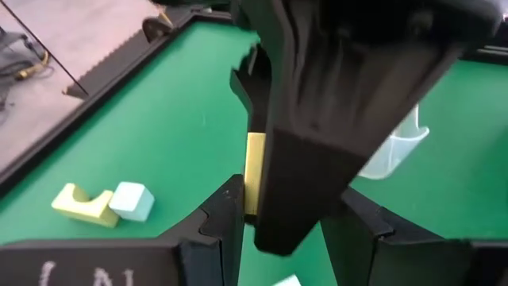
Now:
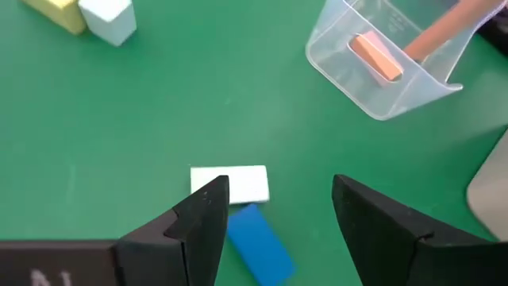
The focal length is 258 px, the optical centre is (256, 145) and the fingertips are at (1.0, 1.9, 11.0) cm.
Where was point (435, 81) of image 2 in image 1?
[406, 139]
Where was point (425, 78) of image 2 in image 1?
[399, 140]
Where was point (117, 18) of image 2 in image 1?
[138, 204]
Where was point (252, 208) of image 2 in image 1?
out of view
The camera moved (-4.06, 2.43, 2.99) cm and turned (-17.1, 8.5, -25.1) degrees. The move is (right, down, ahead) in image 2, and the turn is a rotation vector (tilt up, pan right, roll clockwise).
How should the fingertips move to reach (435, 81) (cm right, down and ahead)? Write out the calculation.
Same point in image 1: (406, 139)
Lens distortion: small
With the camera's turn undone = (406, 139) rotated by (17.1, -8.5, 25.1) degrees = (367, 119)
Shift in x = 367 − 435 = -68 px
Pixels from centre = 367 − 256 = 111 px
Depth = (focal length × move right − pixels from centre × move ahead) / shift = (258 × (-4.06) − 111 × 2.99) / (-68) = (-1047.48 − 331.89) / (-68) = -1379.37 / (-68) = 20.3 cm
Right of the camera ≈ 14.3 cm
Down from the camera ≈ -5.1 cm
From the fingertips = (right, down, depth) − fingertips = (14.3, -5.1, 20.3) − (1.0, 1.9, 11.0) = (13.3, -7.0, 9.3) cm
Between the fingers? no
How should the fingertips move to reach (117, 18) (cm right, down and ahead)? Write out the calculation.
Same point in image 1: (138, 204)
Lens distortion: small
With the camera's turn undone = (138, 204) rotated by (17.1, -8.5, 25.1) degrees = (90, 60)
Shift in y = 60 − 18 = 42 px
Pixels from centre = 60 − 145 = -85 px
Depth = (focal length × move down − pixels from centre × move ahead) / shift = (258 × 2.43 − (-85) × 2.99) / 42 = (626.94 − (-254.15)) / 42 = 881.09 / 42 = 21.0 cm
Right of the camera ≈ -11.5 cm
Down from the camera ≈ -10.5 cm
From the fingertips = (right, down, depth) − fingertips = (-11.5, -10.5, 21.0) − (1.0, 1.9, 11.0) = (-12.5, -12.4, 10.0) cm
Between the fingers? no
